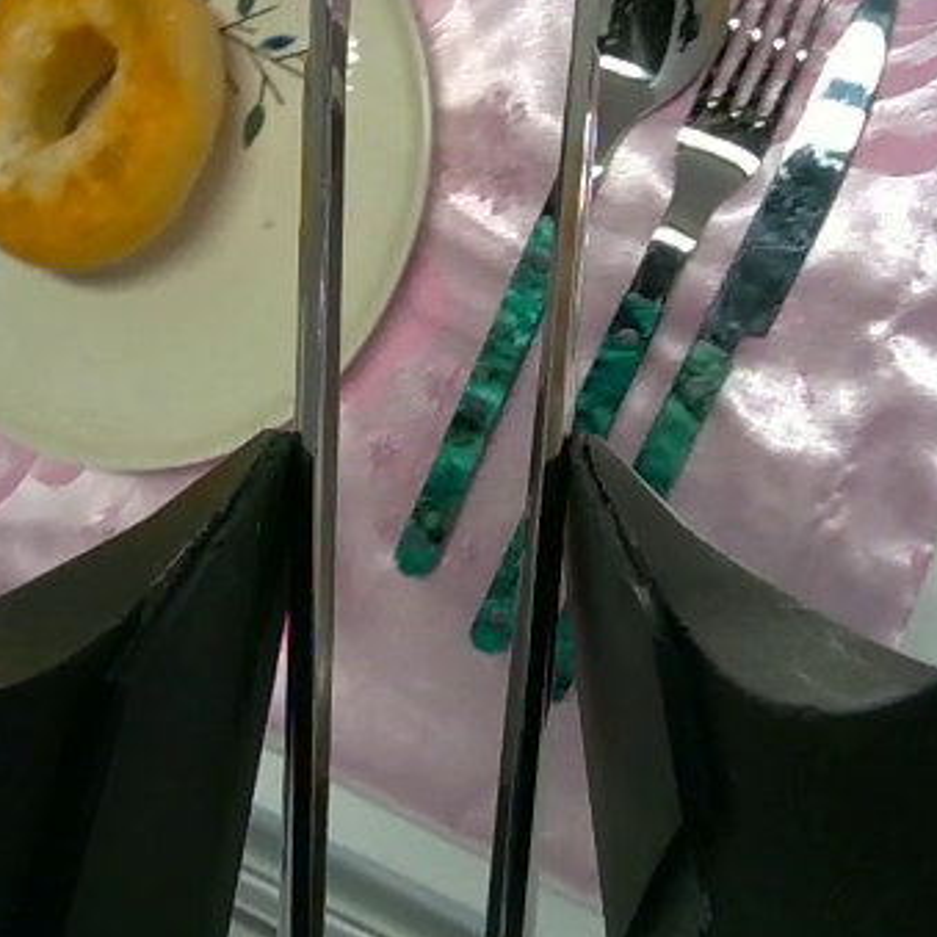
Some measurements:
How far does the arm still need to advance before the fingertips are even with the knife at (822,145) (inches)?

5.8 inches from the fingertips.

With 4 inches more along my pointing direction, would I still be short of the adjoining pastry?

Yes.

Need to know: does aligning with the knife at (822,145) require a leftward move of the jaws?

No.

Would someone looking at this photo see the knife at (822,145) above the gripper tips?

Yes.

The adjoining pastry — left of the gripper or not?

Yes.

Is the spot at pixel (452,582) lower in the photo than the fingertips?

Yes.

